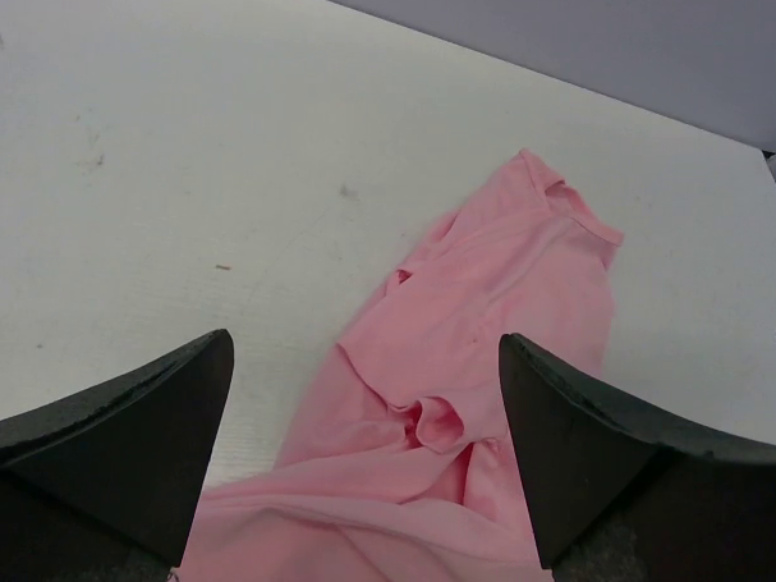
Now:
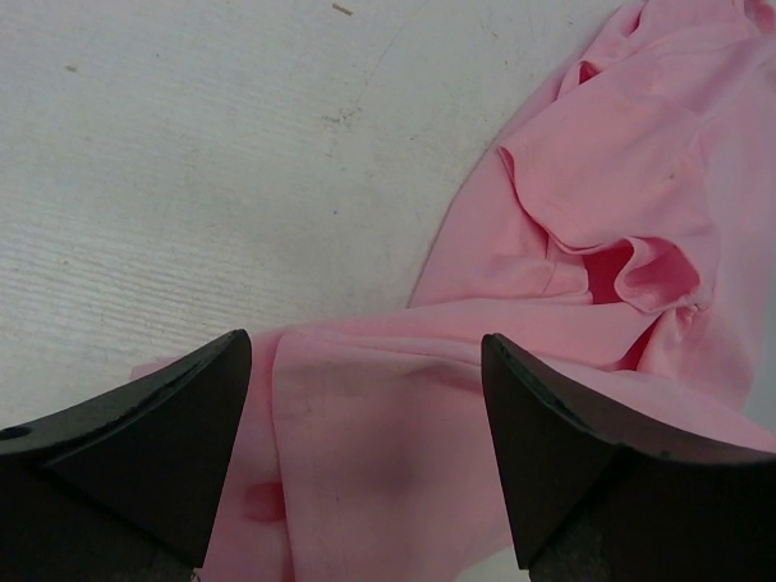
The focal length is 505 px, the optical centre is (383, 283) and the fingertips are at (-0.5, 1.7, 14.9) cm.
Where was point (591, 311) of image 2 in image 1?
[405, 455]
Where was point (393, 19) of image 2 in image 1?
[260, 265]
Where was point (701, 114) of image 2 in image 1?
[490, 291]
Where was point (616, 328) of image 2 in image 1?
[423, 466]
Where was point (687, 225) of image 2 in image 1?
[479, 377]
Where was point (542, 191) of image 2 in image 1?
[376, 368]
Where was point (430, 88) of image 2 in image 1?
[289, 307]
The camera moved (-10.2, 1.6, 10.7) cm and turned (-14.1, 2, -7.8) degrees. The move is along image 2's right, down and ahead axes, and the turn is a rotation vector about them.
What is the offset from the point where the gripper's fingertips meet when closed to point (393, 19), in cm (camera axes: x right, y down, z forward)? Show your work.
In image 1: (260, 265)
Lens distortion: small
Without the rotation = (260, 265) rotated by (14.1, -2, 7.8) degrees = (248, 117)
Disparity in x = 248 - 393 = -145 px
Pixels from centre = 248 - 383 = -135 px
Depth = (focal length · move right - pixels from centre · move ahead) / disparity = (505 · (-10.2) - (-135) · 10.7) / (-145) = (-5151 - (-1444.5)) / (-145) = -3706.5 / (-145) = 25.6 cm
Right of the camera = (x - centre x) · depth / focal length = (393 - 383) · 25.6 / 505 = 0.5 cm
Down from the camera = (y - centre y) · depth / focal length = (19 - 283) · 25.6 / 505 = -13.4 cm
Offset = (right, down, depth) - fingertips = (0.5, -13.4, 25.6) - (-0.5, 1.7, 14.9) = (1.0, -15.1, 10.7) cm
Between the fingers? no
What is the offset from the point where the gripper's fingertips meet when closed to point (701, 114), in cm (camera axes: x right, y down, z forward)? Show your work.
In image 1: (490, 291)
Lens distortion: small
Without the rotation = (490, 291) rotated by (14.1, -2, 7.8) degrees = (480, 179)
Disparity in x = 480 - 701 = -221 px
Pixels from centre = 480 - 383 = 97 px
Depth = (focal length · move right - pixels from centre · move ahead) / disparity = (505 · (-10.2) - 97 · 10.7) / (-221) = (-5151 - 1037.9) / (-221) = -6188.9 / (-221) = 28.0 cm
Right of the camera ≈ 17.9 cm
Down from the camera ≈ -9.5 cm
Offset = (right, down, depth) - fingertips = (17.9, -9.5, 28.0) - (-0.5, 1.7, 14.9) = (18.4, -11.2, 13.1) cm
Between the fingers? no
